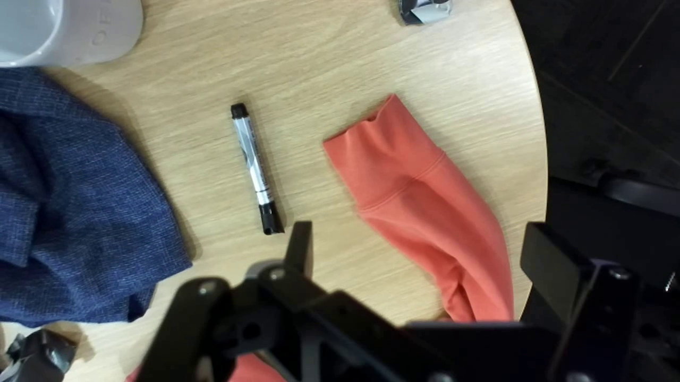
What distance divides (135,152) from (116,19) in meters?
0.12

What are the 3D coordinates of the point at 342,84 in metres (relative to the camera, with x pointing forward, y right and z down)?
(0.368, 0.000, -0.101)

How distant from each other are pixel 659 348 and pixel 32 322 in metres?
0.51

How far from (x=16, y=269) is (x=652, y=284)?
1031mm

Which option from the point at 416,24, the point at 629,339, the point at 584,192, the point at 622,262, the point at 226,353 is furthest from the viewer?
the point at 622,262

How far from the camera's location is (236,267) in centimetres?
42.2

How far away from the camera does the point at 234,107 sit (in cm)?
35.6

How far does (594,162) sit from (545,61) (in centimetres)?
36.3

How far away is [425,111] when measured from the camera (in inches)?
15.02

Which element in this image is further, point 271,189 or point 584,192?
point 584,192

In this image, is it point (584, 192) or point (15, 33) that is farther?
point (584, 192)

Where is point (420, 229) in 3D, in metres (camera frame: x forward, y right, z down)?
(0.377, 0.075, 0.037)

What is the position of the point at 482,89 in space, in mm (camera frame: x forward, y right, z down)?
(380, 136, -99)

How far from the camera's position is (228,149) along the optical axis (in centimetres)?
38.0

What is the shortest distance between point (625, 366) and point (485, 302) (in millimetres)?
357

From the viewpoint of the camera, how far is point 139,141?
373 mm

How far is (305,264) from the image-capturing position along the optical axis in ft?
0.42

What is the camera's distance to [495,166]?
406 mm

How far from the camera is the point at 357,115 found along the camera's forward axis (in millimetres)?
378

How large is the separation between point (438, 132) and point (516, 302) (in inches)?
9.23

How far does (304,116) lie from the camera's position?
1.231 ft

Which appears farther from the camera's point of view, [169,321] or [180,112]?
[180,112]

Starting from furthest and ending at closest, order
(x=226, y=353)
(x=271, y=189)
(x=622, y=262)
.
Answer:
(x=622, y=262) > (x=271, y=189) > (x=226, y=353)
